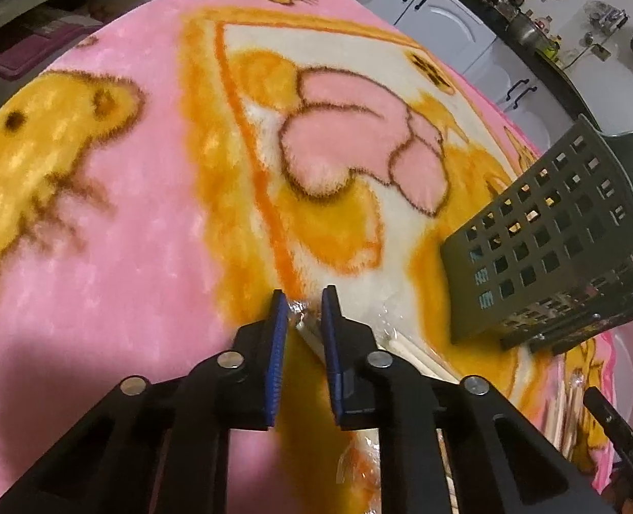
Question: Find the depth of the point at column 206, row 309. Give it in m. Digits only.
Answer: 0.107

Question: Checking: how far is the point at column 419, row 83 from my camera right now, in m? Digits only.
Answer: 0.311

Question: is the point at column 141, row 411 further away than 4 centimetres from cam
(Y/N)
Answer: Y.

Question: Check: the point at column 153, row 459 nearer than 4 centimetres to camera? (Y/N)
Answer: N.

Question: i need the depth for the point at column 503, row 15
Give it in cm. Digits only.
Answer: 105.0

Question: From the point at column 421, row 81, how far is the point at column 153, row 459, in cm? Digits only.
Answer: 40.4

